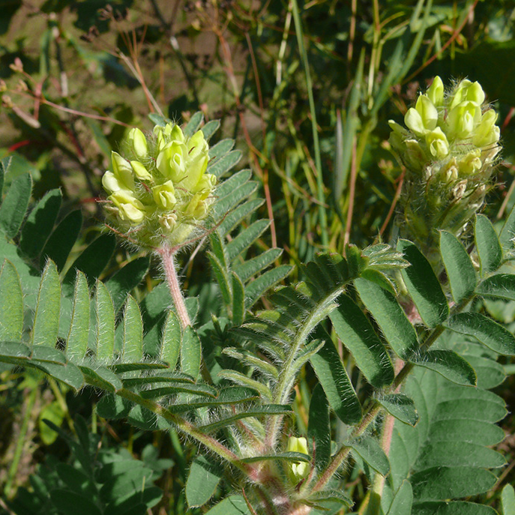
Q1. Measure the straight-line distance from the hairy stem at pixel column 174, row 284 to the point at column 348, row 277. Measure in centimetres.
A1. 4.3 centimetres.

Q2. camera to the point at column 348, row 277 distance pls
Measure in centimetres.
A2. 19.3 centimetres.

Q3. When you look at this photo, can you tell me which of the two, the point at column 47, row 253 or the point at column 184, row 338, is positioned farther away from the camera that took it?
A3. The point at column 47, row 253.

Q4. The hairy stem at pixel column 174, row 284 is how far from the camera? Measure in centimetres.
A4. 21.4 centimetres.

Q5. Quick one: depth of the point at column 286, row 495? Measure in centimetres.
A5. 20.8 centimetres.

